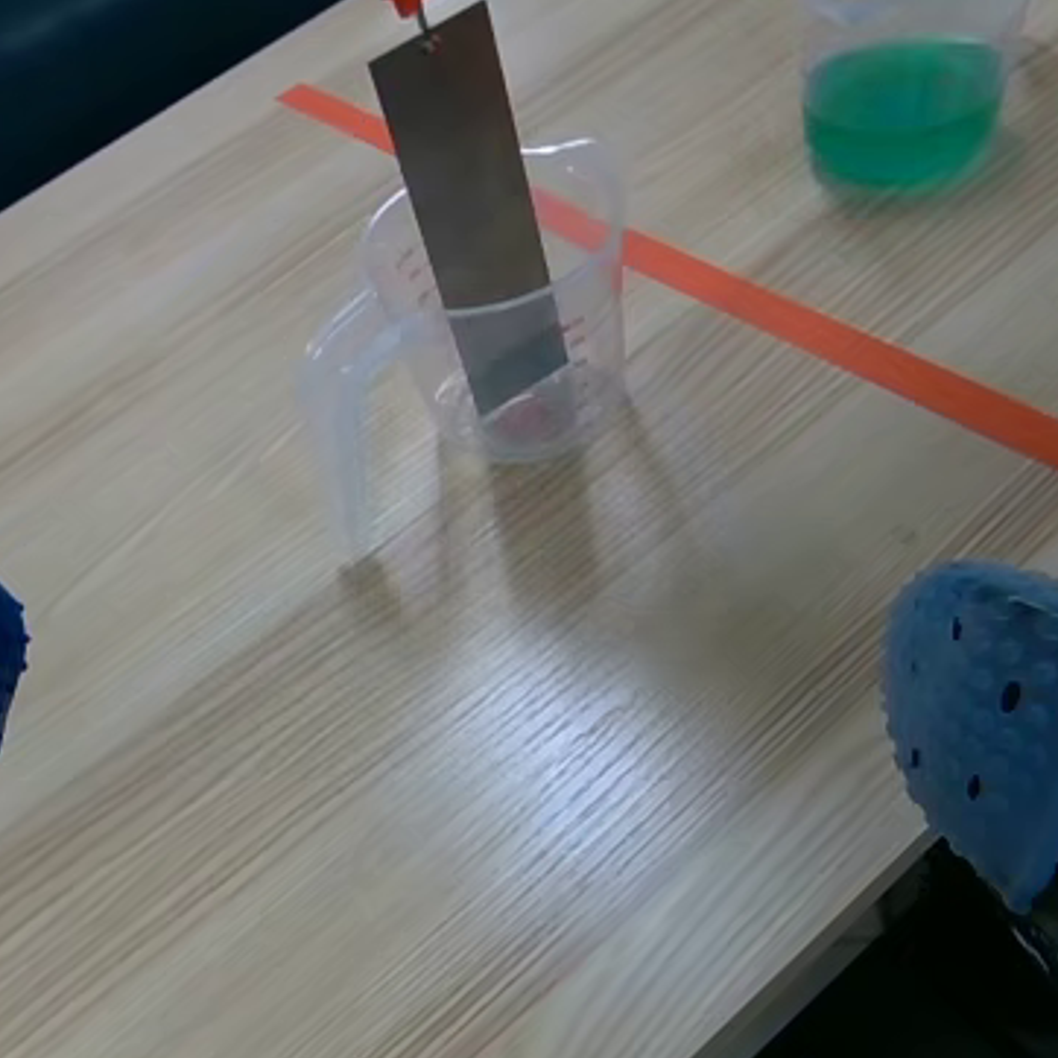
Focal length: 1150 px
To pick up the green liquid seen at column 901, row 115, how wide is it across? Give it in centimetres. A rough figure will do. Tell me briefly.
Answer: About 7 cm across.
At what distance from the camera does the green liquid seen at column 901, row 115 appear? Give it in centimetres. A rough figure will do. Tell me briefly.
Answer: Depth: 45 cm.
